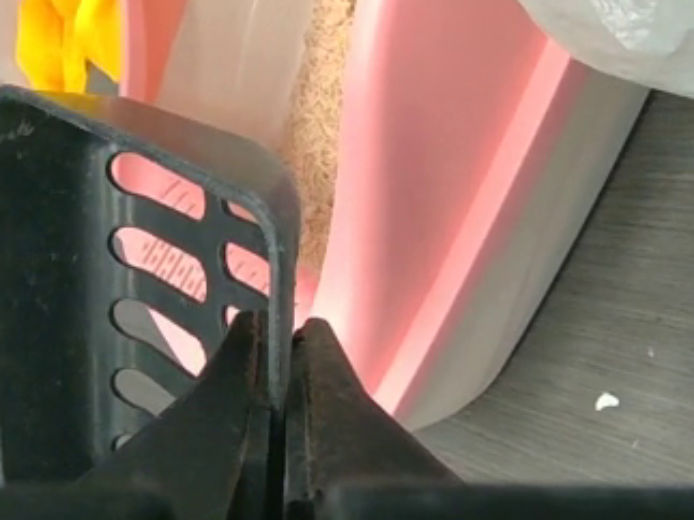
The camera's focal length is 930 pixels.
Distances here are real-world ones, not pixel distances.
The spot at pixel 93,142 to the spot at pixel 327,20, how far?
0.365 m
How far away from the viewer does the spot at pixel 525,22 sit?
0.301 m
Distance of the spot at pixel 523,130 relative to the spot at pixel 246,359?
0.213 m
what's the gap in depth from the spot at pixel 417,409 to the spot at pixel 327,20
0.154 m
